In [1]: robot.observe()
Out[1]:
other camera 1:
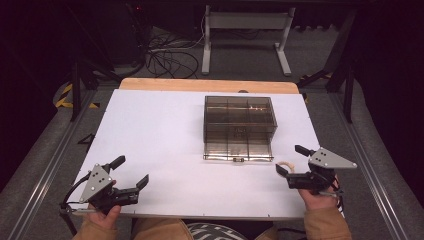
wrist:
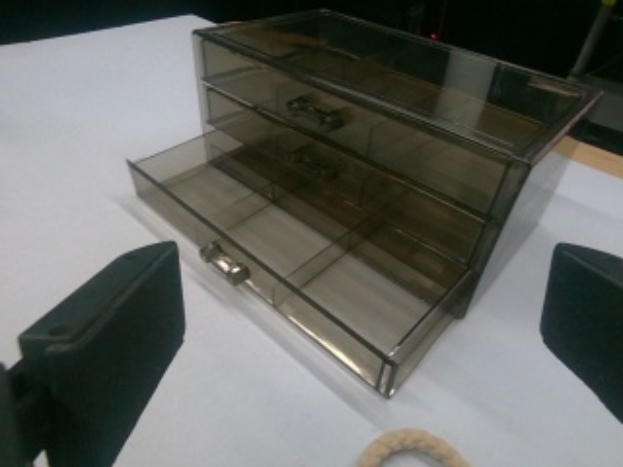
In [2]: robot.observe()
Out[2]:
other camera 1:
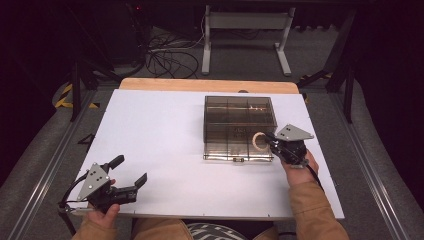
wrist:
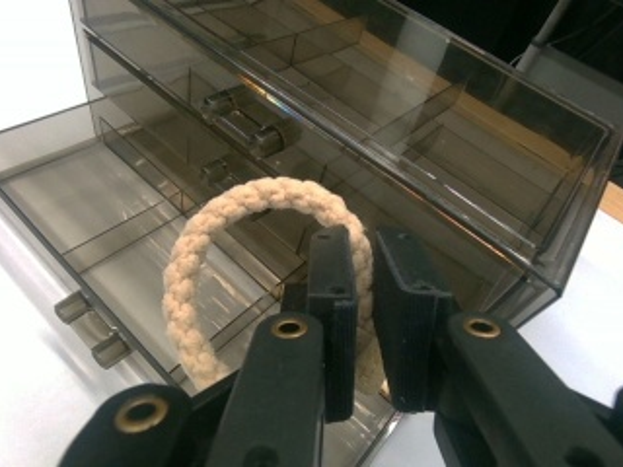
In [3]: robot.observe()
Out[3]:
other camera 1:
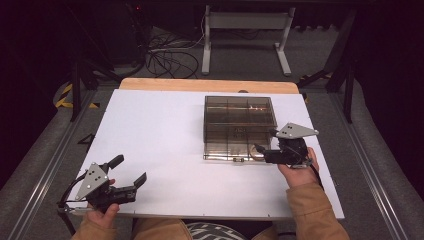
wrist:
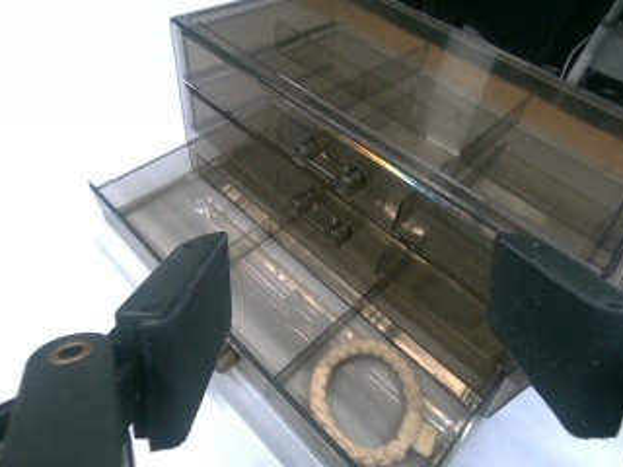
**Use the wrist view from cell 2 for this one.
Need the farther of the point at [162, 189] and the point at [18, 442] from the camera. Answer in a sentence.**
The point at [162, 189] is further away.

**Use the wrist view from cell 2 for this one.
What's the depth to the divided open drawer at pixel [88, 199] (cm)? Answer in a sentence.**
The depth is 22.2 centimetres.

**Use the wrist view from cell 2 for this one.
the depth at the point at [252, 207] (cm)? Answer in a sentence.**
The camera is 9.6 centimetres from the point at [252, 207].

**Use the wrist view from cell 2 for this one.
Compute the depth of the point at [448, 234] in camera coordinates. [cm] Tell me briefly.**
Approximately 12.7 centimetres.

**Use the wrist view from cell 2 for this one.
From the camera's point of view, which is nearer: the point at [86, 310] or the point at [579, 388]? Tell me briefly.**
The point at [86, 310].

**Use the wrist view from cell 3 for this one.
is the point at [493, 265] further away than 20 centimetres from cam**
no

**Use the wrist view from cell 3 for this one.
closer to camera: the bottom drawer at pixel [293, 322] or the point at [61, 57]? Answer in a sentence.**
Pretty sure it's the bottom drawer at pixel [293, 322].

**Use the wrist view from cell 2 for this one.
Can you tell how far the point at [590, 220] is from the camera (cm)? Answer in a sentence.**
Its depth is about 13.8 centimetres.

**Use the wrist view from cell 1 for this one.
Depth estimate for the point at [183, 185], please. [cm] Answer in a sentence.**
The point at [183, 185] sits about 32.4 centimetres away.

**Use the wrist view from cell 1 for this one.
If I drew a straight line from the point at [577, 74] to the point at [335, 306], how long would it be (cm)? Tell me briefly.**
Best guess: 169.9 centimetres.

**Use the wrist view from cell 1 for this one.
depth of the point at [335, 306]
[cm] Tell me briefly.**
24.1 centimetres, roughly.

